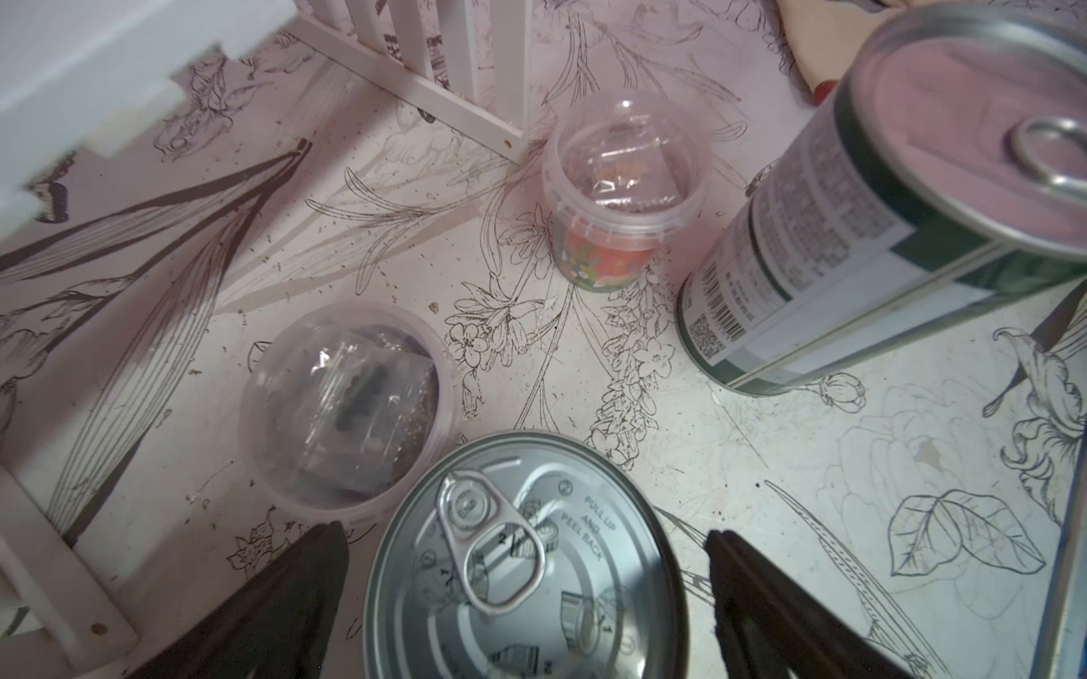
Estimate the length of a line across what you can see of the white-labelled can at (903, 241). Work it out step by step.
Physical size ≈ 6.6 cm
Opposite edges: (841, 82), (938, 330)
Size in pixels = √((938 − 841)² + (330 − 82)²) = 266 px
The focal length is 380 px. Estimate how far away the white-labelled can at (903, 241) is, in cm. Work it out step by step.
Distance = focal length × physical size ÷ size in pixels = 380 × 6.6 ÷ 266 = 9.4 cm
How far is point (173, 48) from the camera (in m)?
0.070
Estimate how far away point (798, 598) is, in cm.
6.8
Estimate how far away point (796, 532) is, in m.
0.168
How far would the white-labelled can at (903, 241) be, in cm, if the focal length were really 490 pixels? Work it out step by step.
Distance = focal length × physical size ÷ size in pixels = 490 × 6.6 ÷ 266 = 12.2 cm
